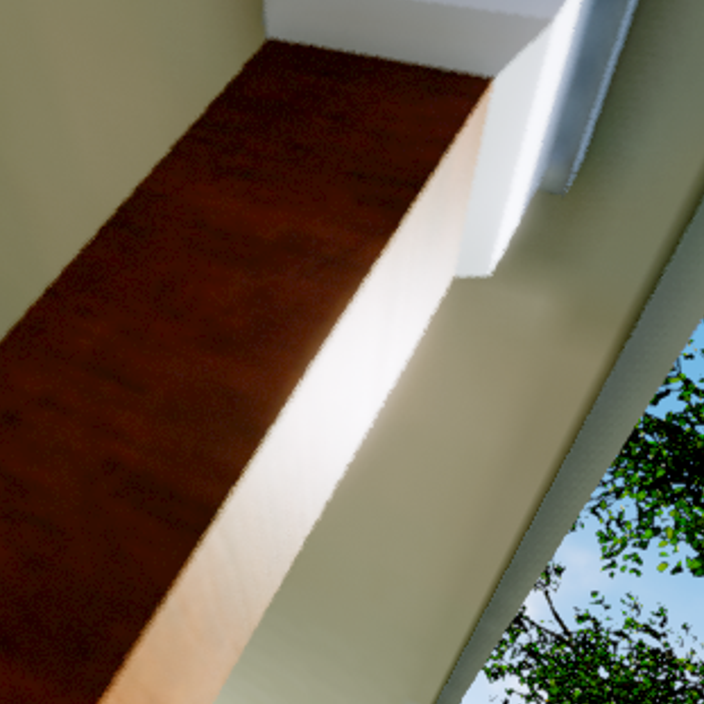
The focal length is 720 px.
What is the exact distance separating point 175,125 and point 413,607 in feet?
3.21

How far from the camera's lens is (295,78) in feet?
1.38

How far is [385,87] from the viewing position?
415 mm

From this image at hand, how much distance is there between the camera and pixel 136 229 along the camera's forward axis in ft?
1.12

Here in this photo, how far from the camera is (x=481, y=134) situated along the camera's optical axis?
434 mm

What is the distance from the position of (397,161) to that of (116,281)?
145mm

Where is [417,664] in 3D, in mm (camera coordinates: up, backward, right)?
(-697, -1573, 149)

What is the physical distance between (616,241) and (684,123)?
4.2 inches

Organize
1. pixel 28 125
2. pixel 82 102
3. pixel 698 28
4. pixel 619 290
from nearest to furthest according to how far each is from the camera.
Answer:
pixel 698 28 < pixel 619 290 < pixel 82 102 < pixel 28 125

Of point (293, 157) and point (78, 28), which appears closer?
point (293, 157)

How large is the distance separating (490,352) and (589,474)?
36cm

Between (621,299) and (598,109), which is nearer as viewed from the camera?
(598,109)

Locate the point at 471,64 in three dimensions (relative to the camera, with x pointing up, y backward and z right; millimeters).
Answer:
(140, -421, 55)

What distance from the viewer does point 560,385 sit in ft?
2.71

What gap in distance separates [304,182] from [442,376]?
21.6 inches

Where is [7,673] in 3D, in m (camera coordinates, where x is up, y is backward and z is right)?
(-0.10, -0.20, -0.11)

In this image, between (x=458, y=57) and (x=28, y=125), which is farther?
(x=28, y=125)

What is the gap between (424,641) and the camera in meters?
1.46

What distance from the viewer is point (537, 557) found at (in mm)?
1294

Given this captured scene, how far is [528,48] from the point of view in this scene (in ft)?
1.37

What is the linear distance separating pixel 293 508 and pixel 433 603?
108 cm

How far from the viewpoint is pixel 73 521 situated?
0.24m

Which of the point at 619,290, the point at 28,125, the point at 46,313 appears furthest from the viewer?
the point at 28,125
